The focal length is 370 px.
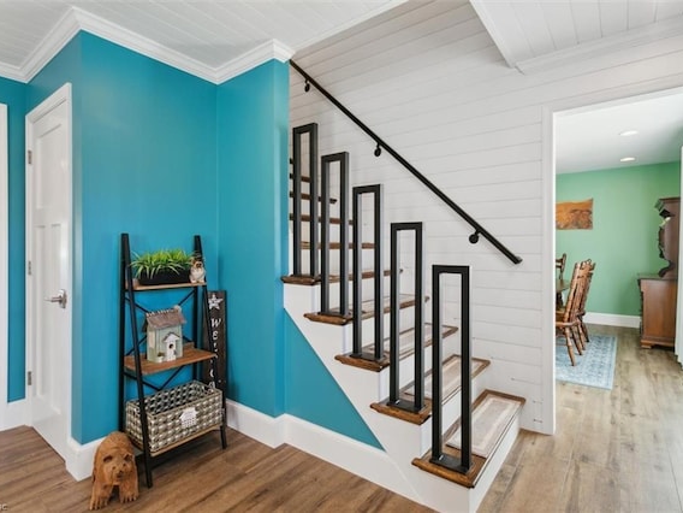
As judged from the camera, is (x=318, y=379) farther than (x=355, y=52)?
No

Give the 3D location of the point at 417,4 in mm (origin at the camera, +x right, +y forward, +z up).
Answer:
(444, 2159, 1459)

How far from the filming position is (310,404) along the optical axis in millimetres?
2205

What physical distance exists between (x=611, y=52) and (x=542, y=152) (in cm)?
62

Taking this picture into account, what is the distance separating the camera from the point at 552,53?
7.15ft

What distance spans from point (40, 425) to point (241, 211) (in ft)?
6.03

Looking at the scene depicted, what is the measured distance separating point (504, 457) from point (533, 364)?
61 cm

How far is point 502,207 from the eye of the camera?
2.41m

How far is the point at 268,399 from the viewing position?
228 centimetres

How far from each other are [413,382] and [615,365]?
2.80 meters

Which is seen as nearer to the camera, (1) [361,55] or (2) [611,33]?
(2) [611,33]

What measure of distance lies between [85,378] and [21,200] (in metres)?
1.38

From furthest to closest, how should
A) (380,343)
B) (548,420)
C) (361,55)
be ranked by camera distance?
(361,55)
(548,420)
(380,343)

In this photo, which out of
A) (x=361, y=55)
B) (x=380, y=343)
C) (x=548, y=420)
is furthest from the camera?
(x=361, y=55)

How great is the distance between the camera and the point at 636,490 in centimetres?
175

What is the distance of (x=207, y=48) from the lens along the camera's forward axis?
7.52 ft

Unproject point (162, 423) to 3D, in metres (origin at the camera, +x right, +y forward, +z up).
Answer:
(-0.91, 1.94, -0.85)

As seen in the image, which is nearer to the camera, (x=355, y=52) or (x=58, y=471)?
(x=58, y=471)

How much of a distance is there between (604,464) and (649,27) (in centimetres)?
232

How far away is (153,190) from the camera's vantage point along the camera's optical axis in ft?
7.38

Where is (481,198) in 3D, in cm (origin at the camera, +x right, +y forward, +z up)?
(94, 249, 39)

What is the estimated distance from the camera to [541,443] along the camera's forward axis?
7.18 feet

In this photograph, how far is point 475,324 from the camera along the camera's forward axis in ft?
8.37
